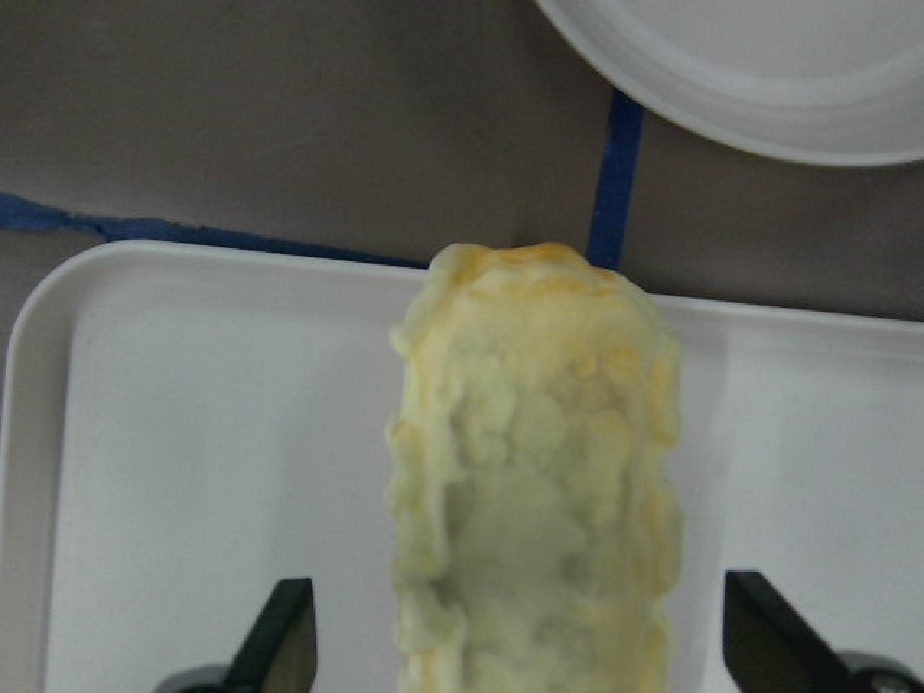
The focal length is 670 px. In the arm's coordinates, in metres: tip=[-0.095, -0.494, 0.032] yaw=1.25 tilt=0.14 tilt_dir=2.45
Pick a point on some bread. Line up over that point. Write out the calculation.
Bread: at (529, 477)
Spot straight below the gripper: (514, 588)
Error right in the image ≈ 0.002 m
Error up in the image ≈ 0.028 m
Image right, in the arm's axes = (cos(yaw), sin(yaw)) = (cos(1.25), sin(1.25)) = (0.315, 0.949)
Image up, in the arm's axes = (-sin(yaw), cos(yaw)) = (-0.949, 0.315)
Move = error right × image right + error up × image up = 0.002 × (0.315, 0.949) + 0.028 × (-0.949, 0.315) = (-0.026, 0.011) m
Goal = tip + move = (-0.095, -0.494) + (-0.026, 0.011) = (-0.121, -0.483) m
Distance to move = √((-0.026)² + 0.011²) = 0.028 m
Already lined up (within 0.02 m)? 0.028 ≥ 0.02, so no
